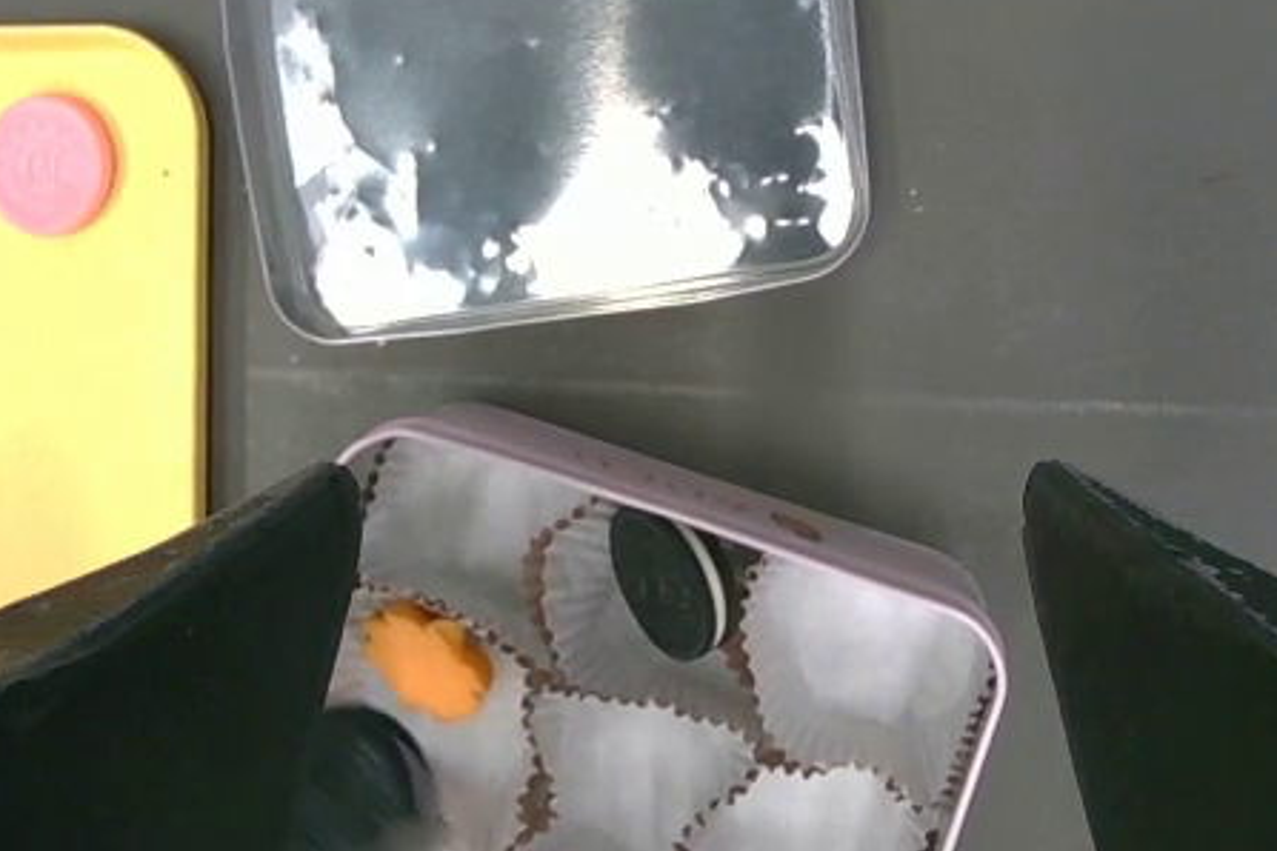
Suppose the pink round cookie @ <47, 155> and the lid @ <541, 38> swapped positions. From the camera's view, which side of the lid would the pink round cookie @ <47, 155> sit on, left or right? Right
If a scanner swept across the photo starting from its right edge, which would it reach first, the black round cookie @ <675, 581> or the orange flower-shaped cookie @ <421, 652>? The black round cookie
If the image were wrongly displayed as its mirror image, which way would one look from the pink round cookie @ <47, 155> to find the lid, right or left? Left
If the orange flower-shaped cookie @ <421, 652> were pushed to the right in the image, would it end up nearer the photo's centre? Yes
